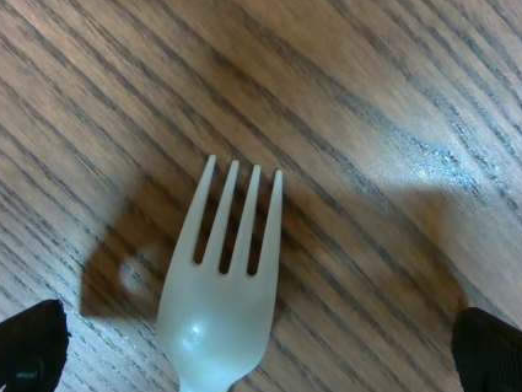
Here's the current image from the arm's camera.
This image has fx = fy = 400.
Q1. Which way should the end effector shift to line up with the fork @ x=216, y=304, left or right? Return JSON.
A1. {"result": "left"}

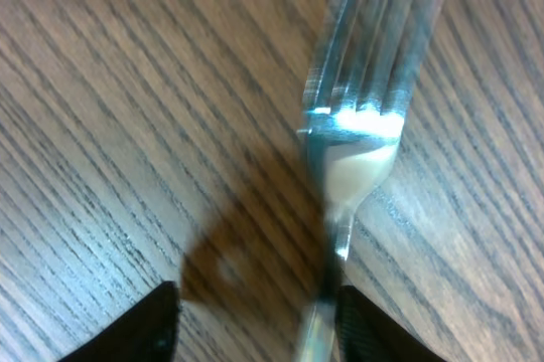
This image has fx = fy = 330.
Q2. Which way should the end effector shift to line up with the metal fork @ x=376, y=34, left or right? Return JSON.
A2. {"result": "right"}

